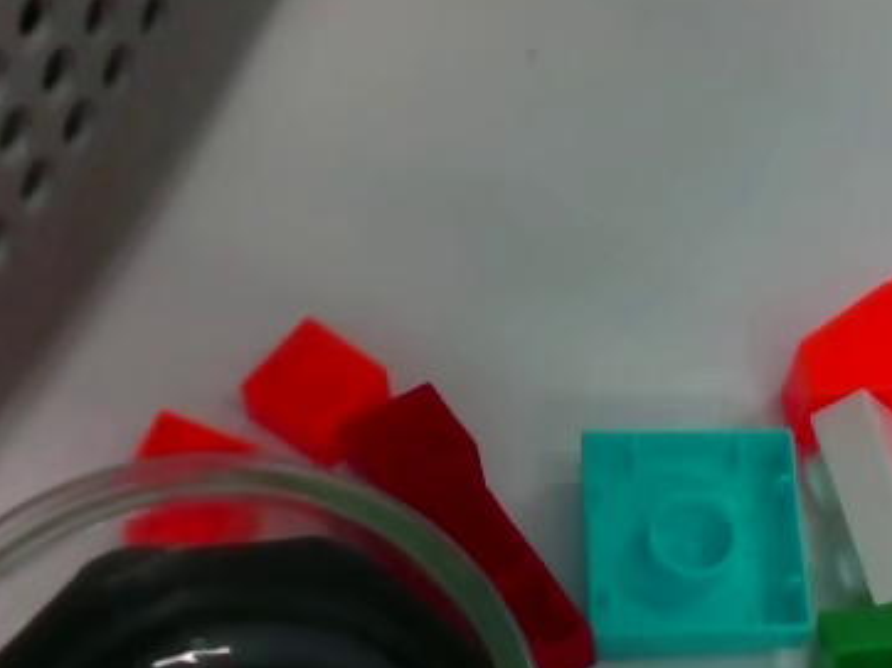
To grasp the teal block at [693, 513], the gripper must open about 3.1 centimetres.
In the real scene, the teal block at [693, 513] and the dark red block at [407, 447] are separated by 4.2 centimetres, point to point.
